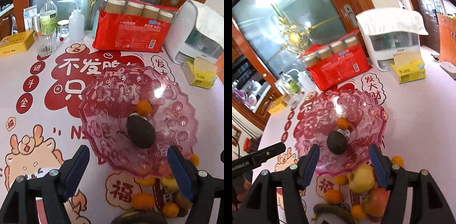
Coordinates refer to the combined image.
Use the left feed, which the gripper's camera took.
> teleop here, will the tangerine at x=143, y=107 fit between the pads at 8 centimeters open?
yes
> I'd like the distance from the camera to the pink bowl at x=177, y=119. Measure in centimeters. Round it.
~32 centimeters
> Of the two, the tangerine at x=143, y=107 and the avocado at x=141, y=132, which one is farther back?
the tangerine
